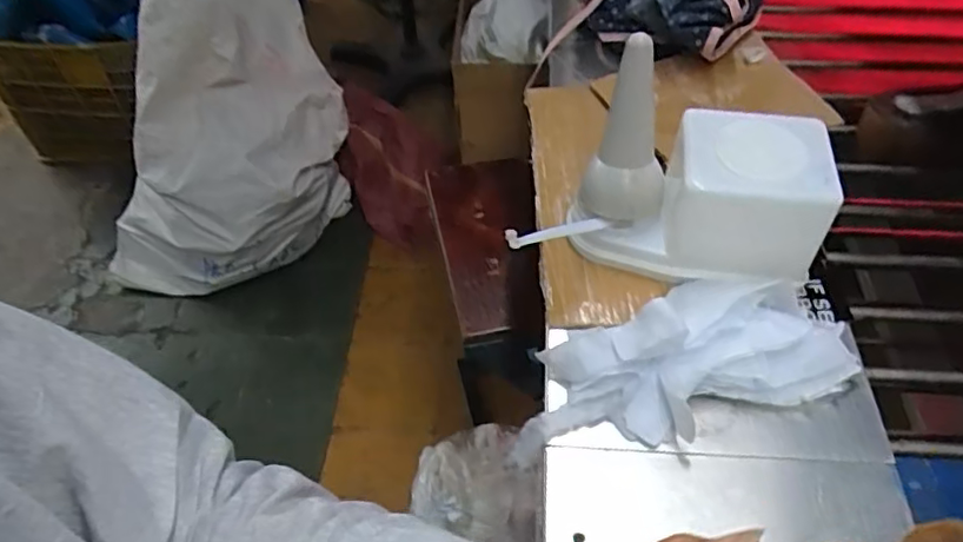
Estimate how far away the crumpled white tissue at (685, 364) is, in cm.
50.9
